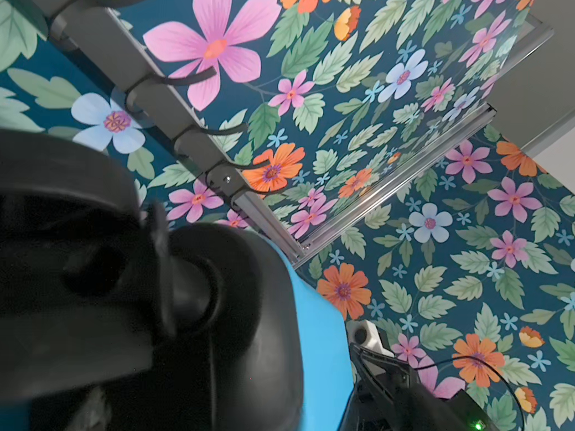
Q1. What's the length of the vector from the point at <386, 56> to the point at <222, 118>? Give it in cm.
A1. Around 24.3cm, point to point.

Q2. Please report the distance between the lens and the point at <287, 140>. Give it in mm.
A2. It's about 531mm away.

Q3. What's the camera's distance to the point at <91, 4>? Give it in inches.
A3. Estimated at 8.6in.

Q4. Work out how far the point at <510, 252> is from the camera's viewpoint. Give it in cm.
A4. Around 82.4cm.

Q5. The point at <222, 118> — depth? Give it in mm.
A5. 423mm from the camera.

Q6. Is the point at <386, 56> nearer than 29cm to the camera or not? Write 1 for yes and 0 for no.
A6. 0

